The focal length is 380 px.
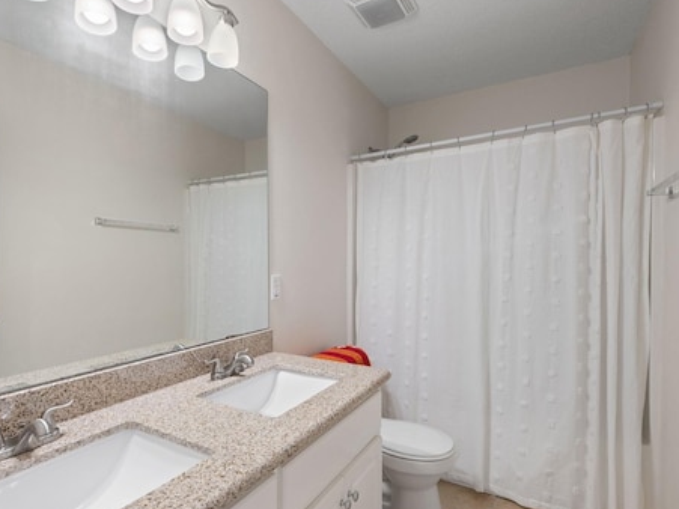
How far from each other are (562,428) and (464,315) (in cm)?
68

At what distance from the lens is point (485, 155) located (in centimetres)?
214

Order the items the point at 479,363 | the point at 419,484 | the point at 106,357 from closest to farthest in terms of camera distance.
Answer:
the point at 106,357, the point at 419,484, the point at 479,363

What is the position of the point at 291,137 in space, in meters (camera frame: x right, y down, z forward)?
(-0.25, -0.57, 1.89)

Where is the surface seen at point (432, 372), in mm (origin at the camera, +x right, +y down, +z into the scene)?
(514, 676, 2209)

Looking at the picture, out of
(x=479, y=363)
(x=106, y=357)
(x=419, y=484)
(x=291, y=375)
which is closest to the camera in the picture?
(x=106, y=357)

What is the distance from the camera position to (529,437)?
1.99 metres

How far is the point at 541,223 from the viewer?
6.64 feet

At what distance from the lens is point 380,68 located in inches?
97.8

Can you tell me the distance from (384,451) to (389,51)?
6.99 feet

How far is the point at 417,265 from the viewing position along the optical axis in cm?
227

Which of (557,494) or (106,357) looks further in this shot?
(557,494)

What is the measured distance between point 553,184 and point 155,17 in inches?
73.4

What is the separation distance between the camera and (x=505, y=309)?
2062 millimetres

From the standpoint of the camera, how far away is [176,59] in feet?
4.35

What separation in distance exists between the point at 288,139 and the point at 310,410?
132 centimetres

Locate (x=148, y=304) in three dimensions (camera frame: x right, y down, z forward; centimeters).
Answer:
(-63, 17, 118)

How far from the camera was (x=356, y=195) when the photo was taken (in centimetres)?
247

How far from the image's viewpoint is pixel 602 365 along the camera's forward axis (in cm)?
187

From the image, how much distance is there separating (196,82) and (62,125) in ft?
1.84

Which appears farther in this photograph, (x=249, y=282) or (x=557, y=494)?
(x=557, y=494)

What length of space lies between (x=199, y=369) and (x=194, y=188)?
2.15 feet

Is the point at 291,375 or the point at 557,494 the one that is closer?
the point at 291,375
